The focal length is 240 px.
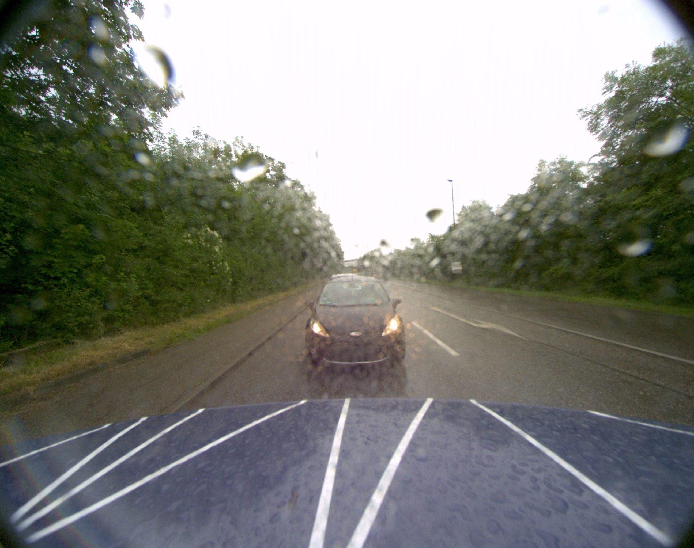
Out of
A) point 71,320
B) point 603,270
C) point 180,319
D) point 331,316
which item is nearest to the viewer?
point 331,316

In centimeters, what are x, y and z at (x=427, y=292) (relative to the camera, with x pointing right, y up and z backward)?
(585, -114, -1787)

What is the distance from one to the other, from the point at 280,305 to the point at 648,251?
50.1 ft

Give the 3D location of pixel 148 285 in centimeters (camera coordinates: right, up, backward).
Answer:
(-560, -24, -681)

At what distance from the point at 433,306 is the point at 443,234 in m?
20.5

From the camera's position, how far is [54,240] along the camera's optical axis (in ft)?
14.8

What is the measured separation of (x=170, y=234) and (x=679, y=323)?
15.1 metres

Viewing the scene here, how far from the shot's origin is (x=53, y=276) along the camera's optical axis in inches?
178

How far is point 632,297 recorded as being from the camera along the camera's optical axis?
393 inches

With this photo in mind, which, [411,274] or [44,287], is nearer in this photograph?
[44,287]

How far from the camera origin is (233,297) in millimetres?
11085

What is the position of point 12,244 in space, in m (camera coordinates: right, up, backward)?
(-5.40, 0.52, -3.92)

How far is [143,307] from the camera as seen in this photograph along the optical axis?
249 inches

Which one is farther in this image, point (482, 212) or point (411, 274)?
point (411, 274)

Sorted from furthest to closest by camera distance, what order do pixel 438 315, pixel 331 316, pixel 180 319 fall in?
pixel 438 315 > pixel 180 319 > pixel 331 316

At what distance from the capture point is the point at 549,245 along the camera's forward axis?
1405cm

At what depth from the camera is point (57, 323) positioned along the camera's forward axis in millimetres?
4507

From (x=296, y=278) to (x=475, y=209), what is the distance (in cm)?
1684

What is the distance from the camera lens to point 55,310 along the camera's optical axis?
441 cm

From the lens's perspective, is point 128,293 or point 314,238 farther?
point 314,238

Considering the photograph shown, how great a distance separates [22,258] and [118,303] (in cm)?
194

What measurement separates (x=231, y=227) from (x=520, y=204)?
17414 mm

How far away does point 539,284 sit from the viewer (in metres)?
14.2
